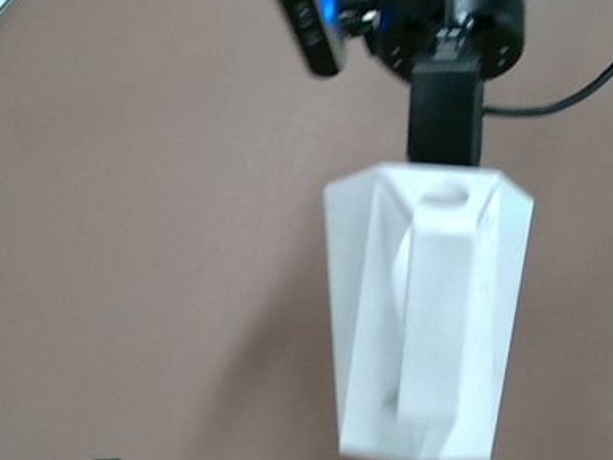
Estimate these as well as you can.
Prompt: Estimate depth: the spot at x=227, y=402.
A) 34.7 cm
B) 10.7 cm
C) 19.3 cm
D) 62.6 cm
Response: D

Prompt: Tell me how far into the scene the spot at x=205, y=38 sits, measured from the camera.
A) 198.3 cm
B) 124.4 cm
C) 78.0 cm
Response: C

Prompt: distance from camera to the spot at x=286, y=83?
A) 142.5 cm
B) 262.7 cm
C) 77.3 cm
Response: C

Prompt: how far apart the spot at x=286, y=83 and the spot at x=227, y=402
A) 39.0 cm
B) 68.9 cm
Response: A

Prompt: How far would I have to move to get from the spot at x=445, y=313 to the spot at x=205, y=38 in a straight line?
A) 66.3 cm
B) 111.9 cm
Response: A

